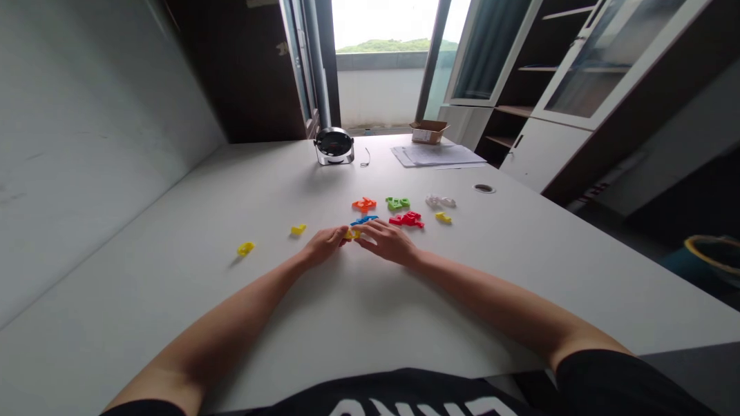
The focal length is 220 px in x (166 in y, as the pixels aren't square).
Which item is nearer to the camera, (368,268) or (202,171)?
(368,268)

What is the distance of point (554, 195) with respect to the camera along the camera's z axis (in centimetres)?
167.5

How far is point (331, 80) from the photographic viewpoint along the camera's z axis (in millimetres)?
1678

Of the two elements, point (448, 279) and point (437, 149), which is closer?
point (448, 279)

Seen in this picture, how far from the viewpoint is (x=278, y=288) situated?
0.378 m

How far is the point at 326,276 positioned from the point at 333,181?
443mm

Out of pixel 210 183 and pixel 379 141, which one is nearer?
pixel 210 183

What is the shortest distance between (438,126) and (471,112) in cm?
117.5

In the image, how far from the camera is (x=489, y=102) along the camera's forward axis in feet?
5.859

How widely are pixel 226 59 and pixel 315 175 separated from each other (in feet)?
2.597

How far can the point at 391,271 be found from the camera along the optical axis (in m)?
0.460

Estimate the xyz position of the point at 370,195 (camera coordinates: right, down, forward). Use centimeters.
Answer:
(0.2, -5.5, 67.5)

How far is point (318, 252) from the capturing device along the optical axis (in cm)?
43.0

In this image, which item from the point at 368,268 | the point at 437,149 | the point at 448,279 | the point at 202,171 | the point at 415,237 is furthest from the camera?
the point at 437,149

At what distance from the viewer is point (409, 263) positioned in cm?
43.0

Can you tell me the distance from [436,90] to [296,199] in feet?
7.862

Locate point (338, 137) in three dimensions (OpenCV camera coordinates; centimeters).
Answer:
(-12.1, -35.7, 77.9)

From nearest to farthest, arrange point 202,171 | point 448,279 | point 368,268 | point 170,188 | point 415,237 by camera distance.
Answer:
point 448,279 → point 368,268 → point 415,237 → point 170,188 → point 202,171

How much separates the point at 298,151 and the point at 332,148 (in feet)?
0.950

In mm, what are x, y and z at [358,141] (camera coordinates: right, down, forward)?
(-57, -457, 1074)

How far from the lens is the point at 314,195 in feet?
2.227

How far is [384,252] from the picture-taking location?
440 mm

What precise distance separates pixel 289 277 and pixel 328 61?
2078mm
